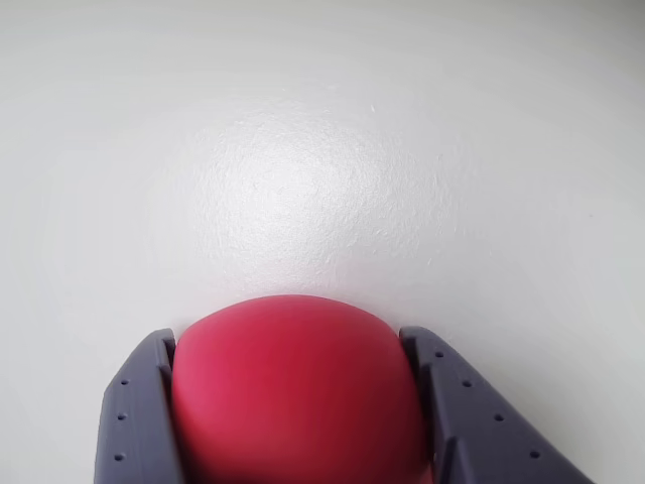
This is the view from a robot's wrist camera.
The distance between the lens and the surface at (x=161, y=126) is 0.130m.
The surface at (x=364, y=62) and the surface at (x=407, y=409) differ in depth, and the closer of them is the surface at (x=407, y=409).
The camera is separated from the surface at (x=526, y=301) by 0.130m.
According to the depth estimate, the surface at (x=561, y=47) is 0.134m from the camera.
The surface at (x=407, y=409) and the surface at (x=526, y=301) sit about 0.044m from each other.
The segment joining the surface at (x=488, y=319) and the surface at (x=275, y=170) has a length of 0.062m.
